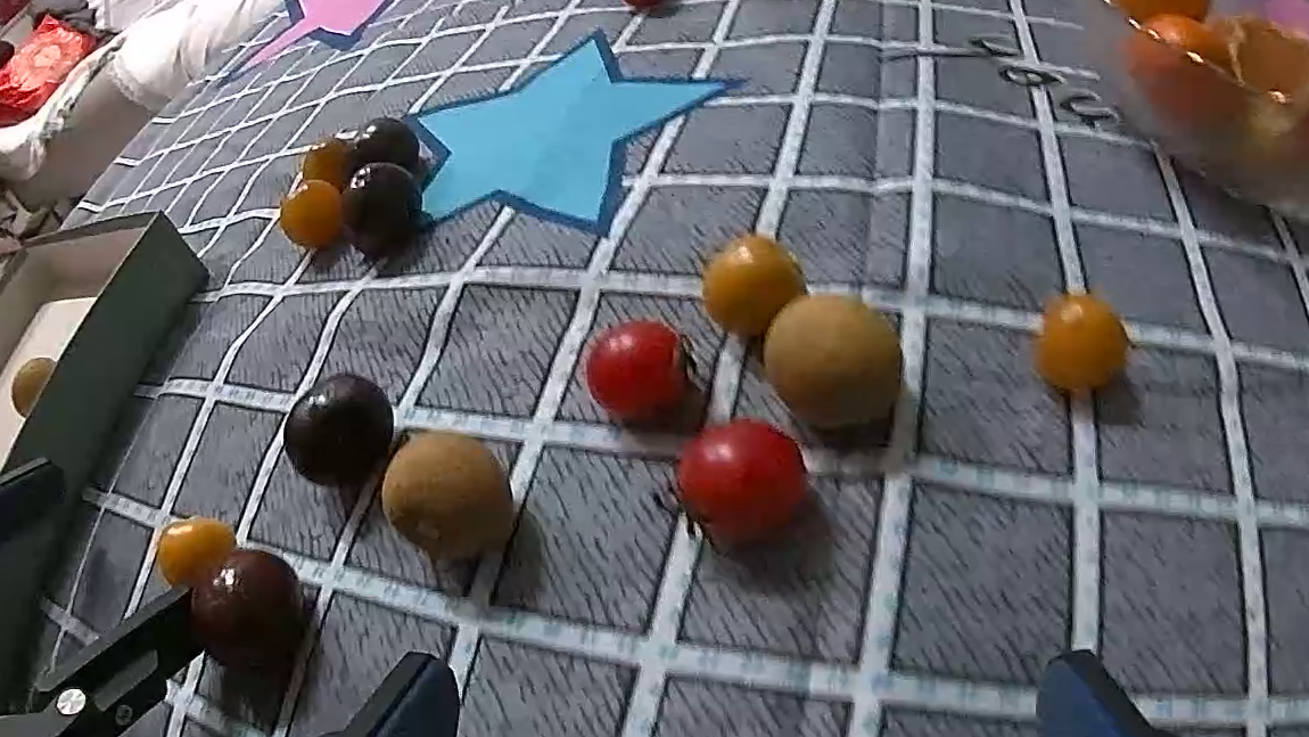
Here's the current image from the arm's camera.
**Width across the red cherry tomato @ 740,477, please.**
About 23 mm.

**The tan round fruit @ 829,349 — how wide is it in reality?**
About 26 mm.

